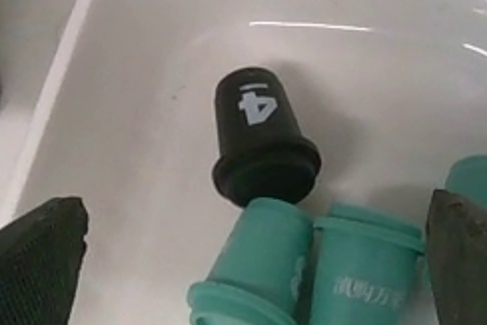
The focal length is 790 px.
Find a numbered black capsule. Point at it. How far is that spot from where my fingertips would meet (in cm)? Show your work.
Where the fingertips would meet: at (225, 219), depth ~ 14.9 cm
Numbered black capsule: at (270, 160), depth ~ 25.5 cm
Forward = object depth - fingertip depth = 25.5 - 14.9 = 10.6 cm
Right of the fingertips ~ 1.1 cm
Down from the fingertips ~ -0.6 cm
Total distance = sqrt(forward**2 + right**2 + down**2) = sqrt(10.6**2 + 1.1**2 + (-0.6)**2) = 10.7 cm
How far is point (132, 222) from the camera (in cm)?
28.0
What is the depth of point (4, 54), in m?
0.327
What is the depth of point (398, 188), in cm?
27.1
